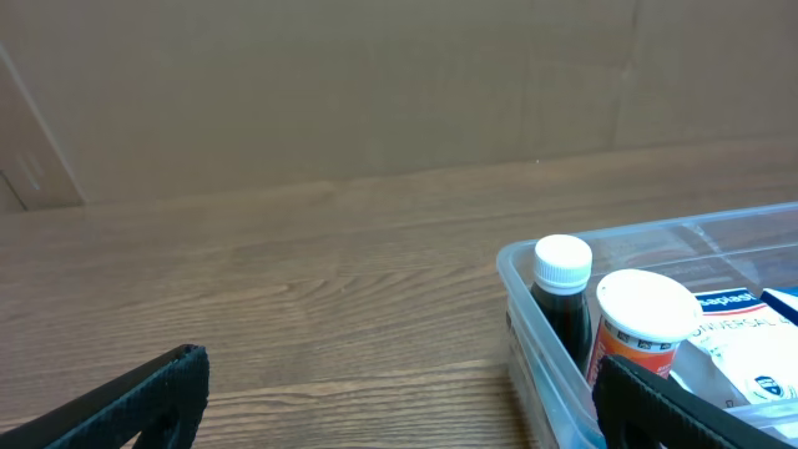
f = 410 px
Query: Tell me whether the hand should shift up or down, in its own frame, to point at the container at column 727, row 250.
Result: You'd move down.
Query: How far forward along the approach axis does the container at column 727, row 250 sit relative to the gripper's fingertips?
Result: Roughly 6.6 inches.
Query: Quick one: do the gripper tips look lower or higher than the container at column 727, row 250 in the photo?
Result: The gripper tips are lower in the photo.
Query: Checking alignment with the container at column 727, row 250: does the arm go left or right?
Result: Hmm, right.
